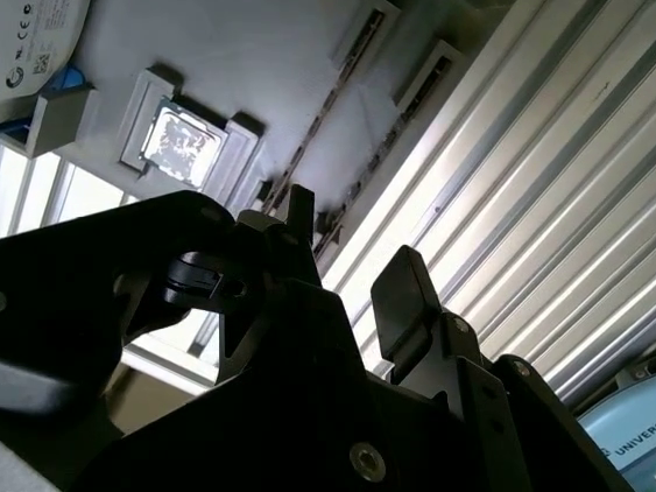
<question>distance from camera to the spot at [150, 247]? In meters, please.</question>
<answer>Its depth is about 0.090m.</answer>
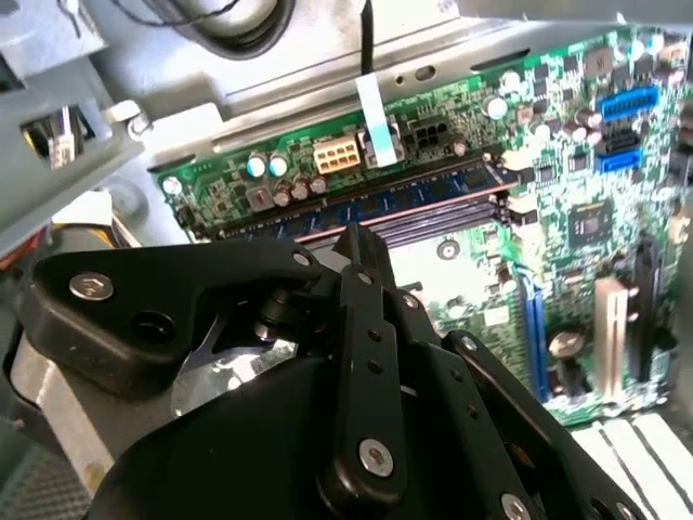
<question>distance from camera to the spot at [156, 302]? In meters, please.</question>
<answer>Its depth is about 0.074m.</answer>
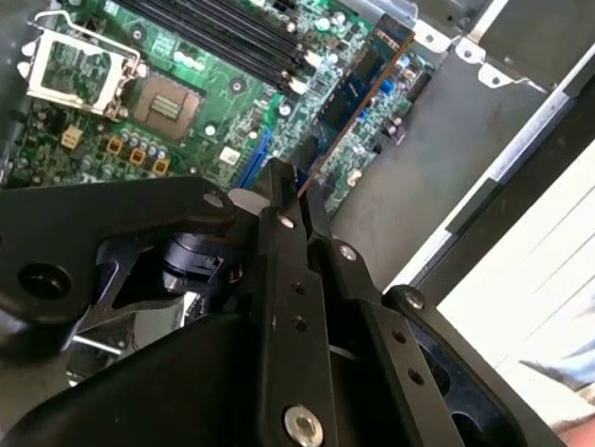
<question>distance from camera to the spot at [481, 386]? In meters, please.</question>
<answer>Its depth is about 0.099m.</answer>
